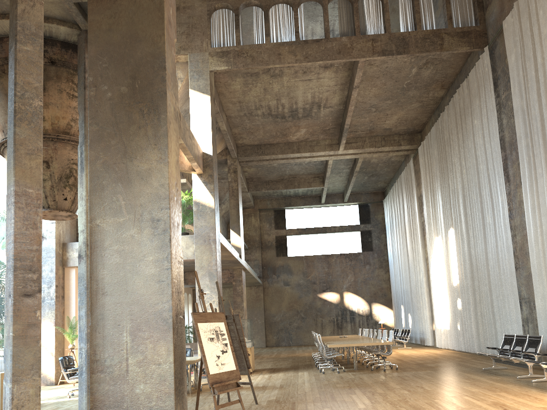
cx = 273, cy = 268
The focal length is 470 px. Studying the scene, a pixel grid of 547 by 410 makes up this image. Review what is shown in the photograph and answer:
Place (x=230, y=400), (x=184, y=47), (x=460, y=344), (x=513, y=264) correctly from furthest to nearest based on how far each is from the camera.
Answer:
(x=460, y=344) → (x=184, y=47) → (x=513, y=264) → (x=230, y=400)

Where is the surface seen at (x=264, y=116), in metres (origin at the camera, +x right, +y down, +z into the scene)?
(-0.36, -5.88, 18.16)

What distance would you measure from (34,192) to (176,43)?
32.8 ft

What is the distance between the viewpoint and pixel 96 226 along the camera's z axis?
6.17 meters

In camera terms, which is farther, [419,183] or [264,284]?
[264,284]

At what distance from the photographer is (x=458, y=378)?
9.99 metres

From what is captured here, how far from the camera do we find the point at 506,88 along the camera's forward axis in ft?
40.6

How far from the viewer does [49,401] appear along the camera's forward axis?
9.77 metres

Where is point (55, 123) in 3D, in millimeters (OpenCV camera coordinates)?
(-3896, -2598, 8383)

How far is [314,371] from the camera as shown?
12.9 metres

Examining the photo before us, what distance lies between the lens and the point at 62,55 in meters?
8.10

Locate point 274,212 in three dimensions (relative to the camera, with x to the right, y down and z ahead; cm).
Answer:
(5, -359, 3024)

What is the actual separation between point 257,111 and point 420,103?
616cm

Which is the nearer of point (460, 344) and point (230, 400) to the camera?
point (230, 400)

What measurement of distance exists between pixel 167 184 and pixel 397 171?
21563 mm

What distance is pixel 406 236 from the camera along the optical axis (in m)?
23.8

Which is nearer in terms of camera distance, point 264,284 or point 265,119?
point 265,119

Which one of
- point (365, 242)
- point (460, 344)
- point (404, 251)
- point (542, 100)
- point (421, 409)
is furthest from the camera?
point (365, 242)

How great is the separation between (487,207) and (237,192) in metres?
10.7

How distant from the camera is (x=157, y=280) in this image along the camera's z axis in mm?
6035

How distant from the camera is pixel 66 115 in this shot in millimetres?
8423

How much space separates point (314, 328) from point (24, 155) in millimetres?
24773

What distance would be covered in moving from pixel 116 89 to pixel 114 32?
0.83m
